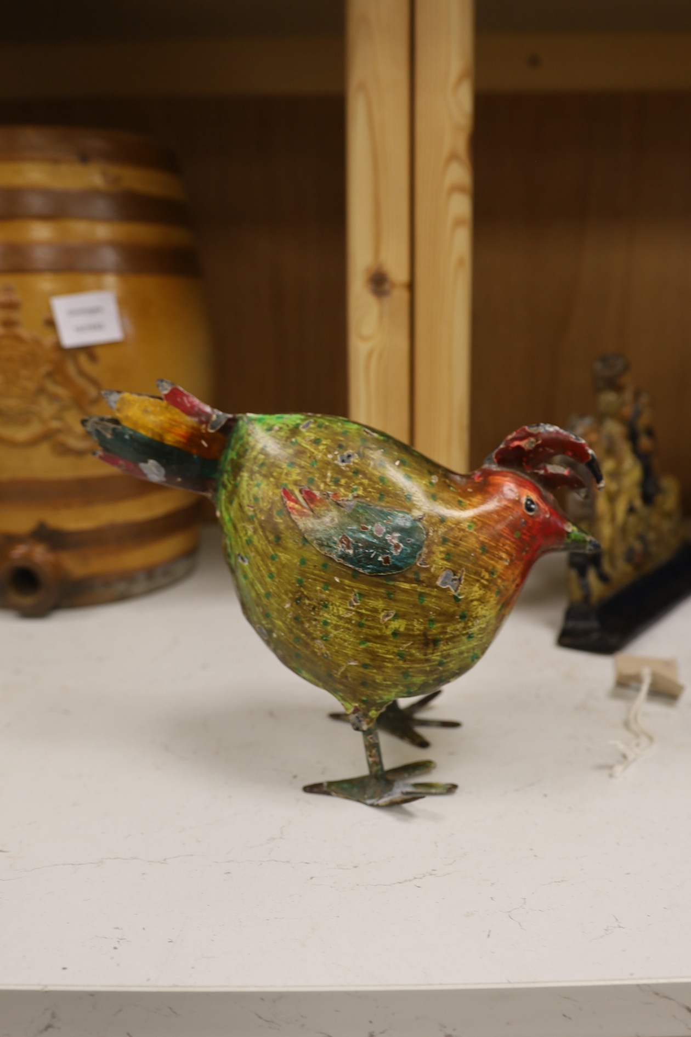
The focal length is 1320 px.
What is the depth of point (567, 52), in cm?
94.6
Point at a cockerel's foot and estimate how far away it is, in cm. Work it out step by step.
Pixel: (385, 785)
Edge pixels: (305, 792), (456, 785)
Span in the image = √((456 − 305)² + (792 − 785)²) = 151 px
Physical span ≈ 7.0 cm
Depth = focal length × physical span ÷ span in the image = 1320 × 7.0 ÷ 151 = 61.2 cm
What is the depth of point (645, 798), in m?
0.615
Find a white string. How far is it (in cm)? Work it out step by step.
Pixel: (635, 730)
Edge pixels: (617, 777), (649, 668)
Span in the image = √((649 − 617)² + (777 − 668)²) = 114 px
Physical span ≈ 5.7 cm
Depth = focal length × physical span ÷ span in the image = 1320 × 5.7 ÷ 114 = 66.0 cm
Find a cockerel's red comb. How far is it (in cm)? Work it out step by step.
Pixel: (543, 451)
Edge pixels: (499, 445), (599, 467)
Span in the image = √((599 − 499)² + (467 − 445)²) = 102 px
Physical span ≈ 4.6 cm
Depth = focal length × physical span ÷ span in the image = 1320 × 4.6 ÷ 102 = 59.5 cm
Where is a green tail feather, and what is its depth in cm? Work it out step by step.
Pixel: (152, 456)
Edge pixels: (83, 424), (214, 484)
Span in the image = √((214 − 83)² + (484 − 424)²) = 144 px
Physical span ≈ 6.7 cm
Depth = focal length × physical span ÷ span in the image = 1320 × 6.7 ÷ 144 = 61.4 cm
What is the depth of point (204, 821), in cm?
59.8
